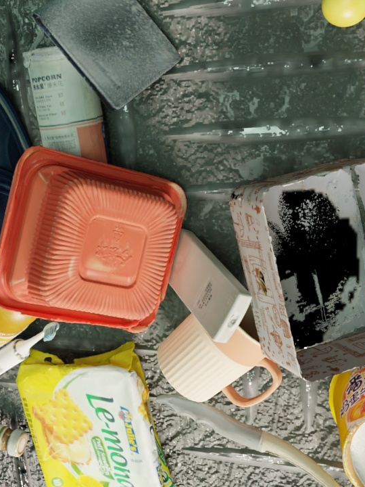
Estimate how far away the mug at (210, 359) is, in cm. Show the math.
Edges: (158, 365), (277, 366)
True span parallel to the image plane ~ 12.4 cm
Span in the image = sqrt((277 - 158)**2 + (366 - 365)**2) = 119 px
Focal length ~ 620 px
Depth = focal length * true span / span in the image = 620 * 12.4 / 119 = 64.6 cm
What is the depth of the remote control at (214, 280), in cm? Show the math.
Edges: (182, 229), (226, 342)
True span parallel to the image plane ~ 12.1 cm
Span in the image = sqrt((226 - 182)**2 + (342 - 229)**2) = 121 px
Depth = focal length * true span / span in the image = 620 * 12.1 / 121 = 62.0 cm
